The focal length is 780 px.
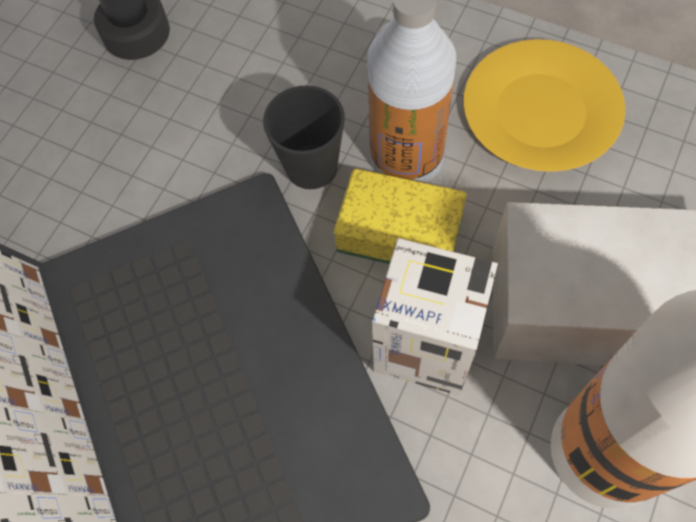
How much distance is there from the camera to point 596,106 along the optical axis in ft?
2.413

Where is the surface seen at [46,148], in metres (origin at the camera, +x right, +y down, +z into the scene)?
(-0.292, -0.109, 0.753)

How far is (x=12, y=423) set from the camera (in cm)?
53.2

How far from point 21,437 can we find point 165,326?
157 millimetres

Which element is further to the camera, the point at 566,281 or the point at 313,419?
the point at 313,419

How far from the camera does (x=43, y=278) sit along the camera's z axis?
0.679m

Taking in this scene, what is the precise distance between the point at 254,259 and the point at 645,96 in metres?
0.405

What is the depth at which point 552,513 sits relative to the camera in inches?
23.53

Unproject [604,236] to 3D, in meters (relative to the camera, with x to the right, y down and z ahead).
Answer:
(0.195, -0.019, 0.593)

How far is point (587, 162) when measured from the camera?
0.704 m

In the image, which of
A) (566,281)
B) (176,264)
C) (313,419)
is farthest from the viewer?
(176,264)

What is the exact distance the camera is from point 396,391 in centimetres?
64.1

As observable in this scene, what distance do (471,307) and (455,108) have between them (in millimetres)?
282

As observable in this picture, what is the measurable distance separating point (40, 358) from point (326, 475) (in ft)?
0.793

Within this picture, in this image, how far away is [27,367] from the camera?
0.584 m

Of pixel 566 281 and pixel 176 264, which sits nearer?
pixel 566 281

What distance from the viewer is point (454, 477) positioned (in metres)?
0.612

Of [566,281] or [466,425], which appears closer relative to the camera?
[566,281]

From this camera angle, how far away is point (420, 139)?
25.42 inches

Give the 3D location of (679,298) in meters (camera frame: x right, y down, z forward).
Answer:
(0.175, 0.020, 0.412)

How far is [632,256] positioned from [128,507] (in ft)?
1.411

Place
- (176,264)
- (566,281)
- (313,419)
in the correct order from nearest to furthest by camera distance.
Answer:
(566,281) → (313,419) → (176,264)

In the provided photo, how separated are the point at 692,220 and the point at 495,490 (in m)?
0.256
